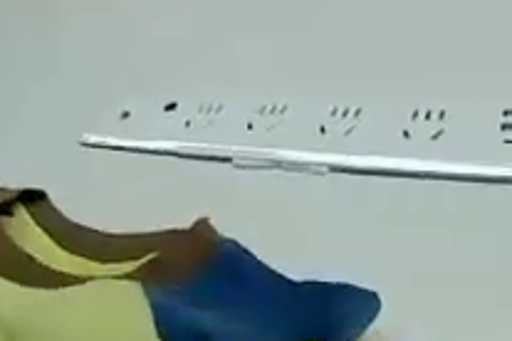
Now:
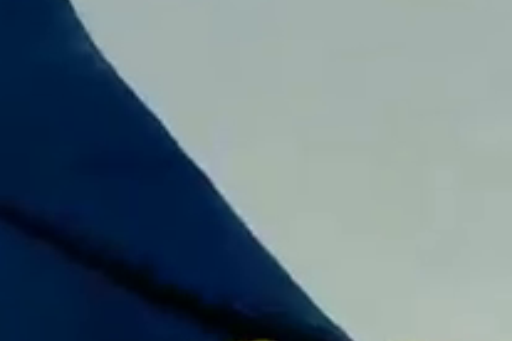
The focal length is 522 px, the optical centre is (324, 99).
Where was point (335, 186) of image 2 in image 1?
out of view
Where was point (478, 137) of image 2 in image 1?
out of view
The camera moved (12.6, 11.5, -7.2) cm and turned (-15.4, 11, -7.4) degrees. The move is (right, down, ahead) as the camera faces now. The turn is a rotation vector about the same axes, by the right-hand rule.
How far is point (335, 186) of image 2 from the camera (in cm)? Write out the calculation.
Same point in image 1: out of view, so can't triangulate
Depth ≈ 15.4 cm
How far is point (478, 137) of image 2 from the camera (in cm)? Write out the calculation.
Same point in image 1: out of view, so can't triangulate
Depth ≈ 16.5 cm
